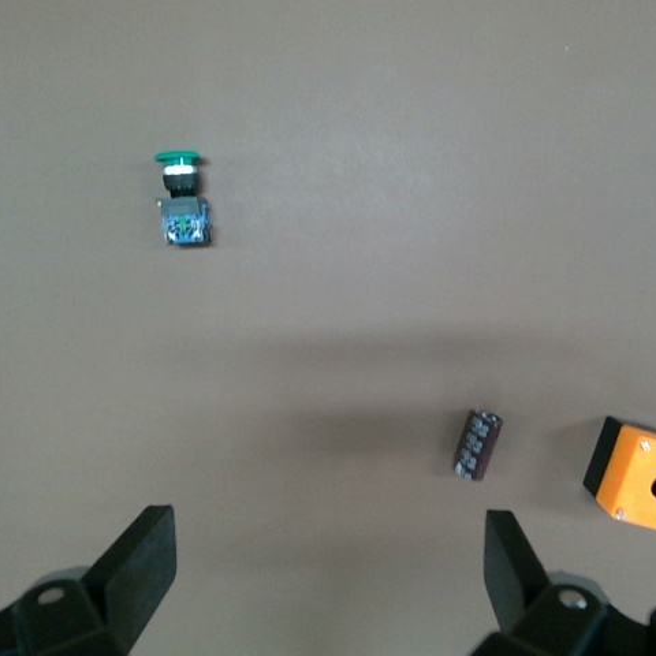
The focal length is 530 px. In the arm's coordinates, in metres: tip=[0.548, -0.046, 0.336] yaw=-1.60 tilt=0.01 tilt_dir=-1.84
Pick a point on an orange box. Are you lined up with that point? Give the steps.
Orange box: pixel (647, 477)
Going straight down, the gripper lands at: (352, 351)
Gap right in the image ≈ 0.256 m
Gap up in the image ≈ -0.105 m
Image right, in the arm's axes = (cos(yaw), sin(yaw)) = (cos(-1.60), sin(-1.60)) = (-0.029, -1.000)
Image up, in the arm's axes = (-sin(yaw), cos(yaw)) = (1.000, -0.029)
Move = gap right × image right + gap up × image up = 0.256 × (-0.029, -1.000) + (-0.105) × (1.000, -0.029) = (-0.112, -0.253) m
Goal = tip + move = (0.548, -0.046) + (-0.112, -0.253) = (0.436, -0.299) m
Distance to move = √((-0.112)² + (-0.253)²) = 0.277 m
Lined up (within 0.02 m)? 0.277 ≥ 0.02, so no
